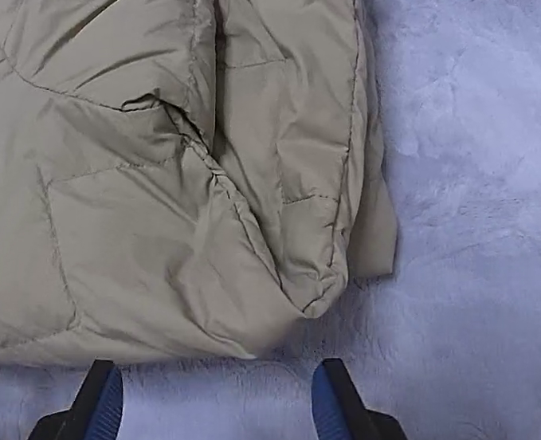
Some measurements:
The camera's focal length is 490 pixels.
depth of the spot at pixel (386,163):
9.1 in
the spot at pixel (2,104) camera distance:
7.4 in
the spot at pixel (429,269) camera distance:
8.6 in
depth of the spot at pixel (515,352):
7.8 in
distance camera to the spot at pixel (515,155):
8.4 in
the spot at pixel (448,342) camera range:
8.3 in
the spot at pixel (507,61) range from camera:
8.8 in
